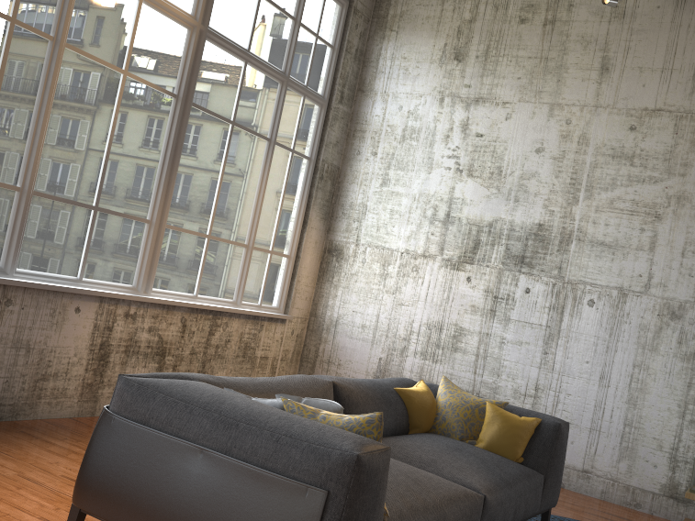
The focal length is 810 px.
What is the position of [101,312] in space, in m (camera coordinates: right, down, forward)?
(-1.87, 0.39, 6.18)

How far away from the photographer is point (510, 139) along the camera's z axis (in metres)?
7.98

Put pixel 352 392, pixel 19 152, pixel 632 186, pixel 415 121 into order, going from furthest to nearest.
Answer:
pixel 415 121
pixel 632 186
pixel 19 152
pixel 352 392

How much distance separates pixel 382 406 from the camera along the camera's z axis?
4.82 metres

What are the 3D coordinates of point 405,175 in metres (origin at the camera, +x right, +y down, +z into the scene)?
(0.60, -0.88, 8.48)

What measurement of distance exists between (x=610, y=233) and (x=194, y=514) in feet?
17.8

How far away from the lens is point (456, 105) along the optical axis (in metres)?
8.31

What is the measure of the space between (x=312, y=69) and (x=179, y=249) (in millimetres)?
2492

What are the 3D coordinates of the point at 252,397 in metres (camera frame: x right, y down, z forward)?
(-0.41, 0.60, 3.54)

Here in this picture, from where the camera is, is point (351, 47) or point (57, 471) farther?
point (351, 47)

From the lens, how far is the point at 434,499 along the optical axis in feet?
12.0

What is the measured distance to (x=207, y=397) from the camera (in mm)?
3263

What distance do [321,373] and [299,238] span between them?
145 centimetres

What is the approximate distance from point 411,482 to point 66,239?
337 cm

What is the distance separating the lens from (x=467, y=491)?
13.0 ft

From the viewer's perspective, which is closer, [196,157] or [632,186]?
[196,157]

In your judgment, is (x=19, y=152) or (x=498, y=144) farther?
(x=498, y=144)

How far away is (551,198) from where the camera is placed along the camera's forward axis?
7.72 m

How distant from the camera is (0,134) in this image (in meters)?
5.26

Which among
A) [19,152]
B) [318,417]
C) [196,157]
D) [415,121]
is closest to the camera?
[318,417]

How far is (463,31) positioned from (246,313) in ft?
11.9

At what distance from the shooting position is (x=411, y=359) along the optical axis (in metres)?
8.17

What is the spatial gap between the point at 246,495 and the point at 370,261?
5.68m
